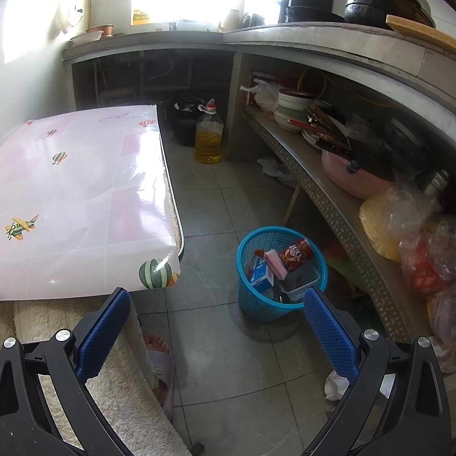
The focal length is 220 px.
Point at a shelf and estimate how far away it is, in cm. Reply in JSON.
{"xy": [334, 207], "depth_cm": 47.4}
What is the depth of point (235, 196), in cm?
103.3
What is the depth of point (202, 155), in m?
1.20
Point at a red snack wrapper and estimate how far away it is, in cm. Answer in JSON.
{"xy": [294, 254], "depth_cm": 54.3}
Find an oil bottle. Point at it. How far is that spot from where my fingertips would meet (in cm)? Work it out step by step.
Where the fingertips would meet: at (218, 290), depth ≈ 12.9 cm
Oil bottle: at (209, 139), depth ≈ 112.7 cm
Ahead = object depth - fingertip depth = 112.7 - 12.9 = 99.8 cm
Right of the fingertips ≈ -4.3 cm
Down from the fingertips ≈ -55.1 cm
Total distance = √(ahead² + right² + down²) = √(99.8² + (-4.3)² + (-55.1)²) = 114.1 cm
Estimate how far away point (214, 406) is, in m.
0.45
